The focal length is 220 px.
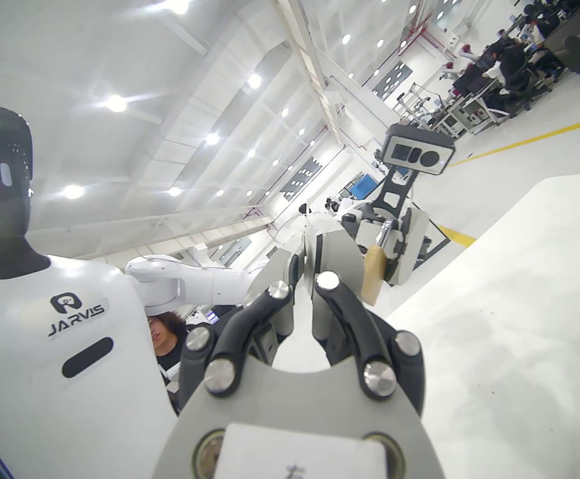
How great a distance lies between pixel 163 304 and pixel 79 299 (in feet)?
0.78

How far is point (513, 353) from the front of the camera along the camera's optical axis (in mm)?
247

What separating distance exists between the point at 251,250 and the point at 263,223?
3.153 ft

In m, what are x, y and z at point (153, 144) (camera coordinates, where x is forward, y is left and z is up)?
(3.638, 2.405, 1.392)

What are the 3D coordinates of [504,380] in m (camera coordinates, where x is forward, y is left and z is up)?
(0.233, -0.250, -0.185)

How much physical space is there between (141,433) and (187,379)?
0.35m

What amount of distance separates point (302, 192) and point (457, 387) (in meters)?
6.75

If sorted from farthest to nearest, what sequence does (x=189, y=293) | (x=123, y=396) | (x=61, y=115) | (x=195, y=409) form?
(x=61, y=115) → (x=189, y=293) → (x=123, y=396) → (x=195, y=409)

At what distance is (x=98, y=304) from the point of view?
295 mm

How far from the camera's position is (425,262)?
2.05m

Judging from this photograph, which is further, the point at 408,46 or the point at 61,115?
the point at 408,46

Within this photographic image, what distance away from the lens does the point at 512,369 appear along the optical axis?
23.4 cm

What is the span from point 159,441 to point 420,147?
52.3 cm

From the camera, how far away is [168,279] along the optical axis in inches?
19.70

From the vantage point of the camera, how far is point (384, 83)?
19.850 ft

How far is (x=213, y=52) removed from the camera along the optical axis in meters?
3.17

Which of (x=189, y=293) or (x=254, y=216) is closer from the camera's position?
(x=189, y=293)

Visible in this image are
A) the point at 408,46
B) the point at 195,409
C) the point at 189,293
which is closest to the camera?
the point at 195,409

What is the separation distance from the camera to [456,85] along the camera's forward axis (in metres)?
4.09

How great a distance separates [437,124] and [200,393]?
6.46 m

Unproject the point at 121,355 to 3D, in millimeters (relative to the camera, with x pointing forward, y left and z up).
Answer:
(291, 248, -187)

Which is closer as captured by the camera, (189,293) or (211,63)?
(189,293)

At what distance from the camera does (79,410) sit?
22.4 cm
